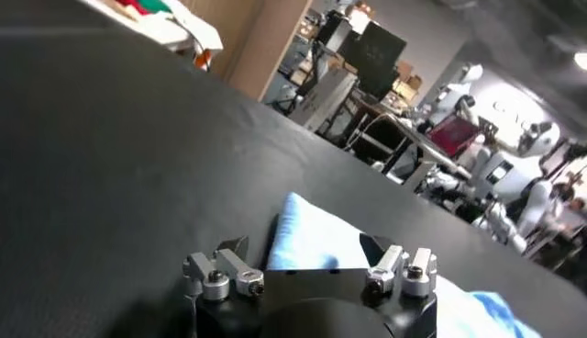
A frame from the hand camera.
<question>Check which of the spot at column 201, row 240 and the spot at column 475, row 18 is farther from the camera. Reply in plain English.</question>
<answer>Probably the spot at column 475, row 18.</answer>
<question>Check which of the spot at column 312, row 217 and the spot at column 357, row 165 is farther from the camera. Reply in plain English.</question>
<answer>Probably the spot at column 357, row 165.</answer>
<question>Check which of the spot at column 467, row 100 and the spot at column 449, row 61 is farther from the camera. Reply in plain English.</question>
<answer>Probably the spot at column 449, row 61.</answer>
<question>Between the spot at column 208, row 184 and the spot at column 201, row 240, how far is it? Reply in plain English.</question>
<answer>73 mm or so.</answer>
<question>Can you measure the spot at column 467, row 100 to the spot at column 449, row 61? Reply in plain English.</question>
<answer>It comes to 4535 mm.</answer>
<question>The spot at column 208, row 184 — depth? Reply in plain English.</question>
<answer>It's roughly 286 mm from the lens.</answer>
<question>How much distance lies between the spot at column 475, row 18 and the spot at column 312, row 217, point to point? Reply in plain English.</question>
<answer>Around 7455 mm, point to point.</answer>
